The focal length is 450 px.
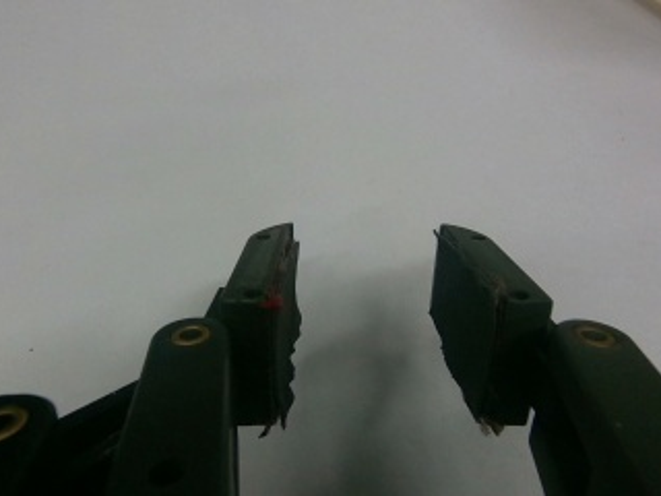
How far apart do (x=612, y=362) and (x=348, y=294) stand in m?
0.076

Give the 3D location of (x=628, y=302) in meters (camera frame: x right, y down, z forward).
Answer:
(0.081, 0.015, 0.122)

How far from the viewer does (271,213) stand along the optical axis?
14.7cm

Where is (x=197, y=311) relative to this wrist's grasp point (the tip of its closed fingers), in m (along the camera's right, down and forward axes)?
(-0.047, 0.016, 0.017)

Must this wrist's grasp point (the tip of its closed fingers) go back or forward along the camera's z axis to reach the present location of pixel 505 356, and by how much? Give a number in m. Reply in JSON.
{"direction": "back", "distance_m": 0.040}

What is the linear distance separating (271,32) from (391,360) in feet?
0.544

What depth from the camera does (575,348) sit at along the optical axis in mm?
65

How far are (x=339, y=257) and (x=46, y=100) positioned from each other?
0.150 meters

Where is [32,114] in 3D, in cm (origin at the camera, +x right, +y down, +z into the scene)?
(-12.4, -5.5, 18.3)

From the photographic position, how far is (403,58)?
192mm

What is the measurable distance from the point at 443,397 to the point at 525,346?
45mm

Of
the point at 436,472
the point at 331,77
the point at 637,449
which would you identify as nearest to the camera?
the point at 637,449

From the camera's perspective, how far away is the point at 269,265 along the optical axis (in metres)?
0.082

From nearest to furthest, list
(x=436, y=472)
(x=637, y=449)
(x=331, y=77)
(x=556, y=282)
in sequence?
(x=637, y=449), (x=436, y=472), (x=556, y=282), (x=331, y=77)

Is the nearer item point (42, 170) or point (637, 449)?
point (637, 449)

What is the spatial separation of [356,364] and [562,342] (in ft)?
0.200

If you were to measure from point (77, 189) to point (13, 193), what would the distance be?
0.024 meters

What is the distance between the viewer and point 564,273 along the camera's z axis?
12.8cm

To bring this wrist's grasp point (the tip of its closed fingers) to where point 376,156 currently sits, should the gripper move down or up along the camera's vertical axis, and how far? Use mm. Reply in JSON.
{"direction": "up", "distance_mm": 35}

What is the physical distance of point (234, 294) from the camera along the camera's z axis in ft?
0.240

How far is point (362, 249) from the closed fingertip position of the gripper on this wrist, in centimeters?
2.6

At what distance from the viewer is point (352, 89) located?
0.182 metres

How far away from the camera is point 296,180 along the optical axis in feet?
0.508

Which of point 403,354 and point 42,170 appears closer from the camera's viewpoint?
point 403,354

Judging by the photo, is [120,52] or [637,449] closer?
[637,449]

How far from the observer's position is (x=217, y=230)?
0.145 meters

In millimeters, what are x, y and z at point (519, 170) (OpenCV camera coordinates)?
(64, -26, 152)
